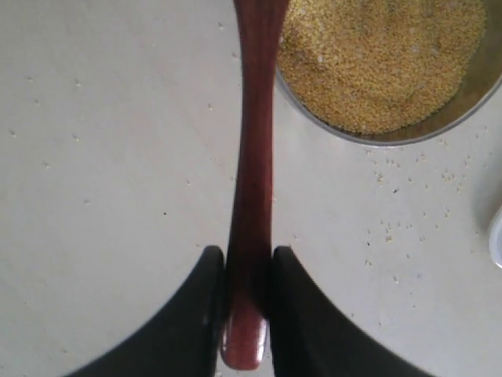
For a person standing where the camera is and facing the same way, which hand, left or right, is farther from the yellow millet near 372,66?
left

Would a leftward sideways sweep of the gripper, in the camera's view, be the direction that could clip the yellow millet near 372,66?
no

